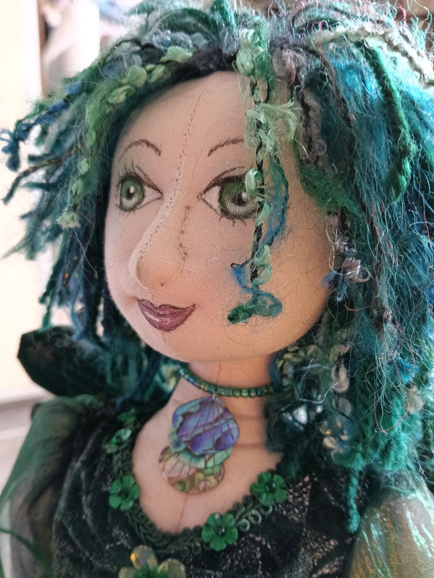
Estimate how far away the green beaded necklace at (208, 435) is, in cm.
18.1
